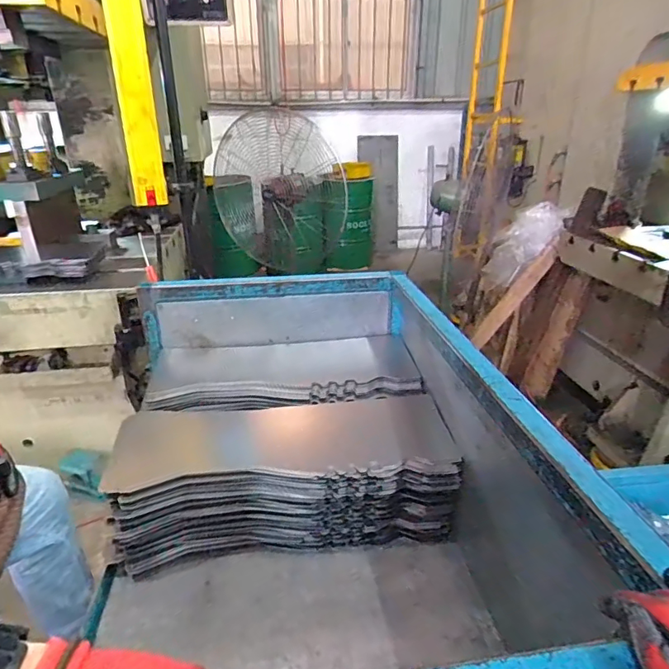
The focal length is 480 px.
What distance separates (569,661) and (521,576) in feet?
1.269

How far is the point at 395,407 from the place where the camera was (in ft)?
3.168

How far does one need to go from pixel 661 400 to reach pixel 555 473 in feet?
4.933

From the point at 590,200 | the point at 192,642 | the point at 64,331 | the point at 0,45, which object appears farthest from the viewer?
the point at 590,200

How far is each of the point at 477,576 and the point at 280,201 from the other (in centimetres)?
200.5

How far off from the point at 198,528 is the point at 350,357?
59.5cm

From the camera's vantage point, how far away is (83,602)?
89.0 centimetres

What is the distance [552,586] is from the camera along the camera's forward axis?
599mm

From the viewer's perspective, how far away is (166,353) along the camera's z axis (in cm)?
118.7

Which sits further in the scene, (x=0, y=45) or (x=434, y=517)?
(x=0, y=45)

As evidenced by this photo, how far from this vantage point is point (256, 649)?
73.3 centimetres

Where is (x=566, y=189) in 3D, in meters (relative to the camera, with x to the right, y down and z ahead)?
(1.144, -0.713, 2.369)

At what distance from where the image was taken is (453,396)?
0.901 metres

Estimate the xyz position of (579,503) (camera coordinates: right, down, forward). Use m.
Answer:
(0.244, 0.168, 0.479)

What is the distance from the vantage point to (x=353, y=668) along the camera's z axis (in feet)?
2.293

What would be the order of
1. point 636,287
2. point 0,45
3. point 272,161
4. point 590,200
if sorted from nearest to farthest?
1. point 0,45
2. point 636,287
3. point 590,200
4. point 272,161

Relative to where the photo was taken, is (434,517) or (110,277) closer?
(434,517)

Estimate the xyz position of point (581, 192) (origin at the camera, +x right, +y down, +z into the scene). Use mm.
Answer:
(1144, -655, 2228)

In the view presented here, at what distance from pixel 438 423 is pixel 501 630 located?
35.8cm

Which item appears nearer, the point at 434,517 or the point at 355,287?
the point at 434,517

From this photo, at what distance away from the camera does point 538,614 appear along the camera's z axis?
64.1 centimetres

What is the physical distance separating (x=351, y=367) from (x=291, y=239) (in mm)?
1335

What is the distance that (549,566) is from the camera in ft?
1.976
